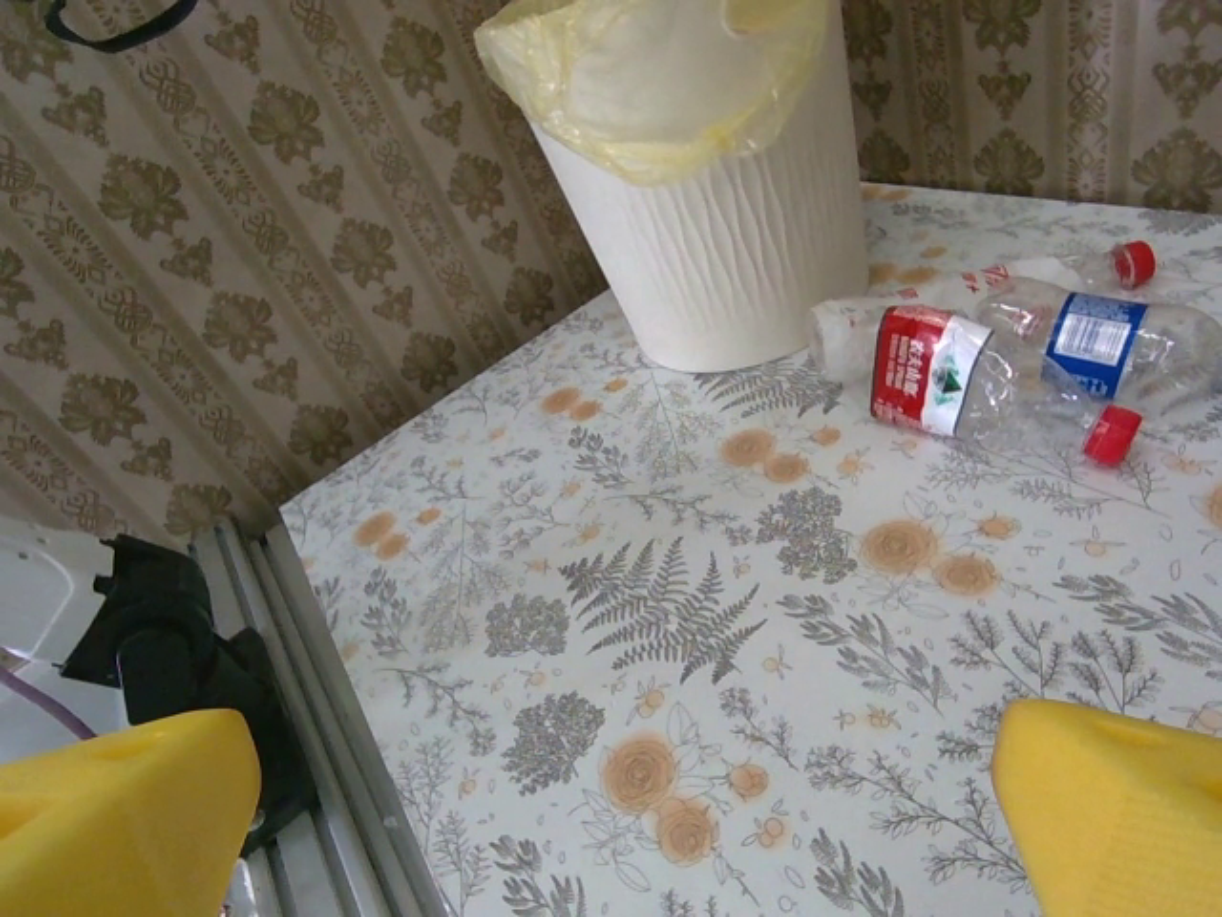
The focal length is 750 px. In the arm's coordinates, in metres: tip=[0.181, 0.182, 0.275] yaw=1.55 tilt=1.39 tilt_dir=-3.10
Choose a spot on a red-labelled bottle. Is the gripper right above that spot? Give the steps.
Red-labelled bottle: at (936, 373)
Going straight down, the gripper lands: below the image
Offset right in the image ≈ 0.138 m
Offset up in the image ≈ 0.341 m
Image right, in the arm's axes = (cos(yaw), sin(yaw)) = (cos(1.55), sin(1.55)) = (0.021, 1.000)
Image up, in the arm's axes = (-sin(yaw), cos(yaw)) = (-1.000, 0.021)
Move = offset right * image right + offset up * image up = 0.138 * (0.021, 1.000) + 0.341 * (-1.000, 0.021) = (-0.338, 0.145) m
Target = tip + move = (0.181, 0.182) + (-0.338, 0.145) = (-0.157, 0.327) m
Length of the move = sqrt((-0.338)^2 + 0.145^2) = 0.368 m
Lined up (within 0.02 m)? 0.368 >= 0.02, so no
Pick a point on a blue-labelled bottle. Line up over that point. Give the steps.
Blue-labelled bottle: at (1098, 335)
Going straight down, the gripper lands: below the image
Offset right in the image ≈ 0.226 m
Offset up in the image ≈ 0.329 m
Image right, in the arm's axes = (cos(yaw), sin(yaw)) = (cos(1.55), sin(1.55)) = (0.021, 1.000)
Image up, in the arm's axes = (-sin(yaw), cos(yaw)) = (-1.000, 0.021)
Move = offset right * image right + offset up * image up = 0.226 * (0.021, 1.000) + 0.329 * (-1.000, 0.021) = (-0.324, 0.233) m
Target = tip + move = (0.181, 0.182) + (-0.324, 0.233) = (-0.143, 0.415) m
Length of the move = sqrt((-0.324)^2 + 0.233^2) = 0.399 m
Lined up already (within 0.02 m)? 0.399 >= 0.02, so no
